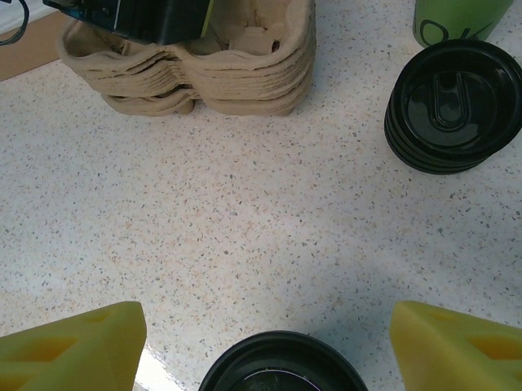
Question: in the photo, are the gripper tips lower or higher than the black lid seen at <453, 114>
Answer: lower

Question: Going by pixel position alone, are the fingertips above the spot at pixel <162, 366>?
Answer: yes

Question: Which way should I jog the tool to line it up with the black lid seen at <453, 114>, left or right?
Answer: right

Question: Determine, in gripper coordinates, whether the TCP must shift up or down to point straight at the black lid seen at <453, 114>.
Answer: up

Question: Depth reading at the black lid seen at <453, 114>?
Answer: 24.0 centimeters

